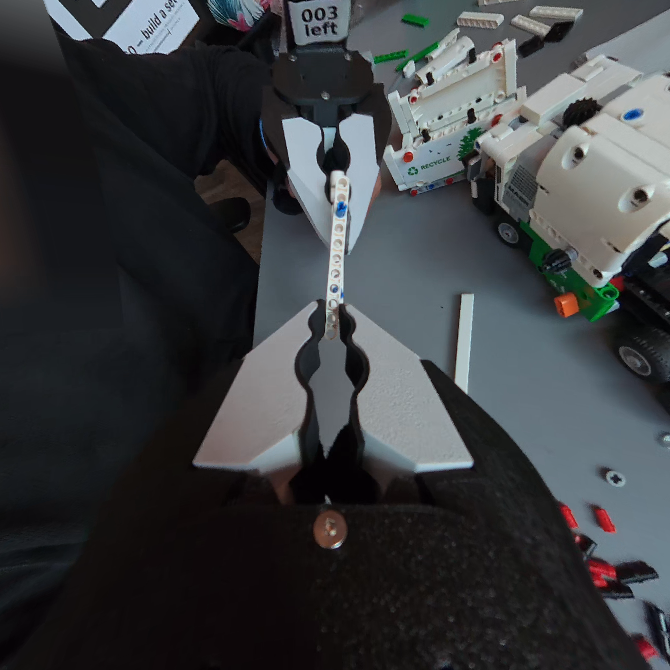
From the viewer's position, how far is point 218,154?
18.15 inches

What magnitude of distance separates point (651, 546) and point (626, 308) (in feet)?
0.401

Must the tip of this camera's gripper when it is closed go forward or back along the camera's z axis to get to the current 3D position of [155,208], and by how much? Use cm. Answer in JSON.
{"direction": "forward", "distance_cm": 18.0}

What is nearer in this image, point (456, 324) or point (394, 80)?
point (456, 324)

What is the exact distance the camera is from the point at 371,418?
75 millimetres

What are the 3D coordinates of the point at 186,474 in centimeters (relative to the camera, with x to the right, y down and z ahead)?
(-3.3, 3.1, 6.2)

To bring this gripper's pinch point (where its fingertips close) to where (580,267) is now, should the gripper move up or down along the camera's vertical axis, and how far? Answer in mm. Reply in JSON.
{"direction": "up", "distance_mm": 21}

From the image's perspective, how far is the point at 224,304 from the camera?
1.308ft

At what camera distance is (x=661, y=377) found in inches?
5.58

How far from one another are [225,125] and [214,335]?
0.299 meters

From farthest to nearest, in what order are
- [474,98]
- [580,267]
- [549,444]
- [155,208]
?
[155,208] > [474,98] > [549,444] > [580,267]

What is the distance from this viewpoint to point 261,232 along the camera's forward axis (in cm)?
157.3

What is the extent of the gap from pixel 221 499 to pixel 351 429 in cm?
3.3

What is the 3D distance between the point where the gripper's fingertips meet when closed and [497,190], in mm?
137

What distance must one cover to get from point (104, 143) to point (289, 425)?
1.314 feet

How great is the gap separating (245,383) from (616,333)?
0.714 ft

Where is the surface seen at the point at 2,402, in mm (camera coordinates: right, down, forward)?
(-244, 50, 206)

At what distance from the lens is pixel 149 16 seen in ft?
1.434

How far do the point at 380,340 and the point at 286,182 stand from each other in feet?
0.650

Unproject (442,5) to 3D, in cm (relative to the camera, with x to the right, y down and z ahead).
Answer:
(13.2, -40.6, 34.5)

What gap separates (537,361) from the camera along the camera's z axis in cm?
18.5

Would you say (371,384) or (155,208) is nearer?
(371,384)

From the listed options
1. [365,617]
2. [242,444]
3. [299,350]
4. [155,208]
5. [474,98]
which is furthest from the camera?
[155,208]

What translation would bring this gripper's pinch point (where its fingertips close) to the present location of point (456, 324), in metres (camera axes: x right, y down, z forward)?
(0.094, 0.007, 0.064)

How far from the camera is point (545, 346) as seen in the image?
18.6cm

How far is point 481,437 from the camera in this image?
0.070m

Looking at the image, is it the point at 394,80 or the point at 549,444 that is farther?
the point at 394,80
